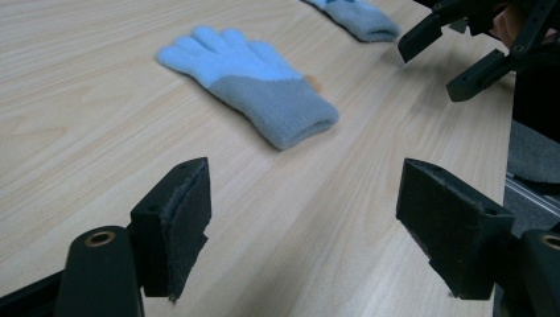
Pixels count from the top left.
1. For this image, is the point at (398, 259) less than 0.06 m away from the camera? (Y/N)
N
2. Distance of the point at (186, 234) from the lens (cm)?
Close to 7.6 cm.
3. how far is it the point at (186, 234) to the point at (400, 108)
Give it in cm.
Around 21.0 cm.
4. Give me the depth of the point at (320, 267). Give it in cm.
13.6 cm, roughly.
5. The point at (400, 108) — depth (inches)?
I'd say 9.2 in.
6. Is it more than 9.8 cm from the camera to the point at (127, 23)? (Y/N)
Y
